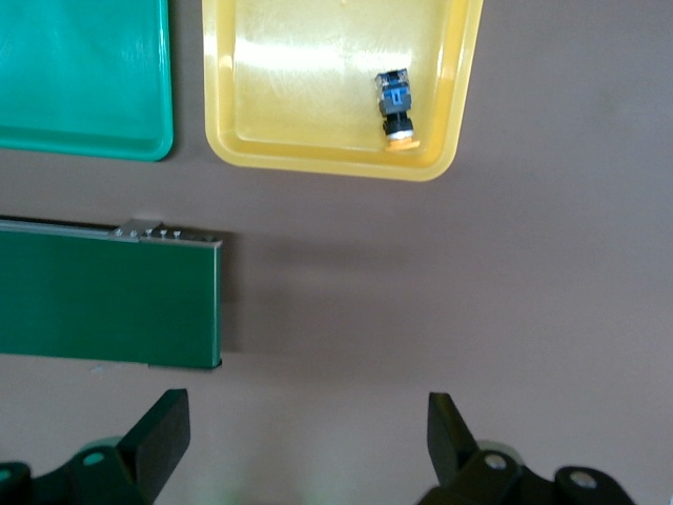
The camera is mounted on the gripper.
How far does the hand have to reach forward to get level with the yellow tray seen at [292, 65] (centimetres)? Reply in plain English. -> 28.9 centimeters from the fingertips.
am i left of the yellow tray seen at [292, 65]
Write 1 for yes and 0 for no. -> 0
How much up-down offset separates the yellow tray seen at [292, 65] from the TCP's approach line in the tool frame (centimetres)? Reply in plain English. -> The yellow tray seen at [292, 65] is 22.6 centimeters up.
